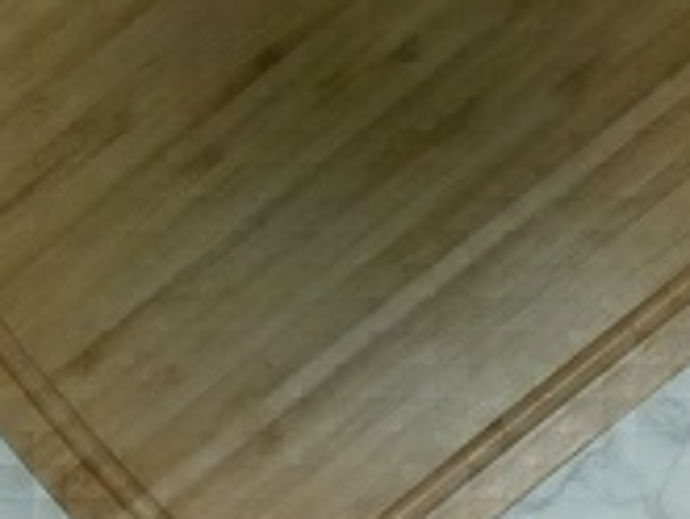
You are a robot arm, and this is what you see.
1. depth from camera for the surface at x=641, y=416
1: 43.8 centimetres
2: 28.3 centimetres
1
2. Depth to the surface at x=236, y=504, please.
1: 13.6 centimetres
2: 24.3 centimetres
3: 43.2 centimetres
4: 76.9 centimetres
3
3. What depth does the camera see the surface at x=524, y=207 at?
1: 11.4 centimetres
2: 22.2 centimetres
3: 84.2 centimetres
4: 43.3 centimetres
4
